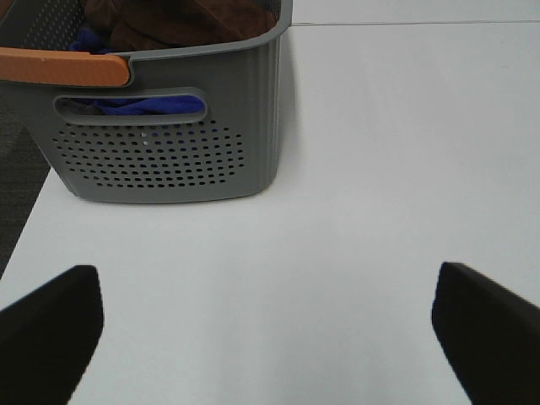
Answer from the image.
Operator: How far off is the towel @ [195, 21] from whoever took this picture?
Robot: about 47.2 centimetres
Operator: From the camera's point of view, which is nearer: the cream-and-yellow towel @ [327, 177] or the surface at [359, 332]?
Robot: not visible
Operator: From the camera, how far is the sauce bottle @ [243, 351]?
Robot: sauce bottle not visible
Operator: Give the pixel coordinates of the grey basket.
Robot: [169, 160]
